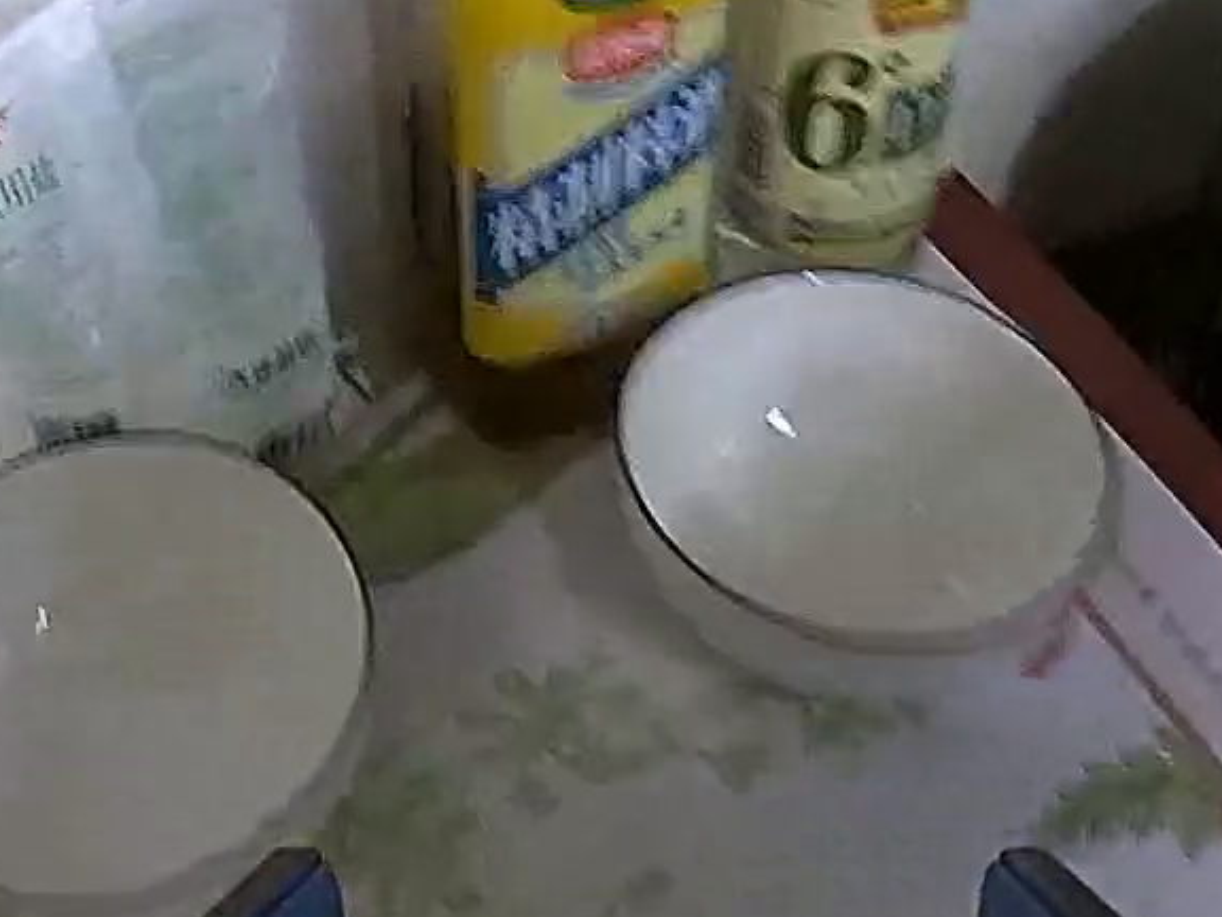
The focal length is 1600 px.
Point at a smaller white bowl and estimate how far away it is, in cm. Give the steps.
Pixel: (870, 489)
Edge pixels: (624, 486), (1110, 486)
Span in pixels = 1110 − 624 = 486 px
Real span ≈ 11.5 cm
Distance = focal length × real span / span in pixels = 1600 × 11.5 / 486 = 37.9 cm
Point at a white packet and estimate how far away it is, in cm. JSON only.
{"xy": [105, 219], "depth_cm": 35.0}
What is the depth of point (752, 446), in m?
0.399
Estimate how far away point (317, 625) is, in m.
0.333
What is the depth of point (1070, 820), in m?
0.372
